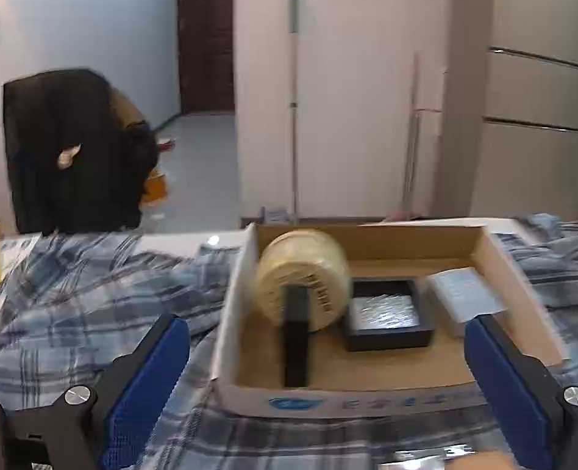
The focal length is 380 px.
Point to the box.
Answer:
(389, 403)

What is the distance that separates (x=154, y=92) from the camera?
3443mm

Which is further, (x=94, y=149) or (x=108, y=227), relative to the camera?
(x=108, y=227)

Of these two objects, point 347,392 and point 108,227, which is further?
point 108,227

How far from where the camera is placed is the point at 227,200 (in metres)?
2.207

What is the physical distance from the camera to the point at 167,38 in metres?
3.551

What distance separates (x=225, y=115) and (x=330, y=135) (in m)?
2.761

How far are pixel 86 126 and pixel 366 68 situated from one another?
116.6 cm

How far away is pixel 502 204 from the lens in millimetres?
1257

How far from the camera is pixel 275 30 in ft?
4.696

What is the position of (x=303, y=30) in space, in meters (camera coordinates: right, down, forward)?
(0.045, -0.862, 1.424)

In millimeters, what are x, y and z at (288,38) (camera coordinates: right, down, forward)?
(-16, -835, 1444)

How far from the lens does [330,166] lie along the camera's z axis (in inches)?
67.34

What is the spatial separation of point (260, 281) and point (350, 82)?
4.765 feet

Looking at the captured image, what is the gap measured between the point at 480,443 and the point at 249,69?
1.609 meters

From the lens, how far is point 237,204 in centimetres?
215.1

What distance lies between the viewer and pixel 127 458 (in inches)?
2.76

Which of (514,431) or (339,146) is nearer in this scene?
(514,431)

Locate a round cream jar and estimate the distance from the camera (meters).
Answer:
[304, 278], 0.263 meters

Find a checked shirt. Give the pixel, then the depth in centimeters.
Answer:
(96, 308), 28.7 centimeters
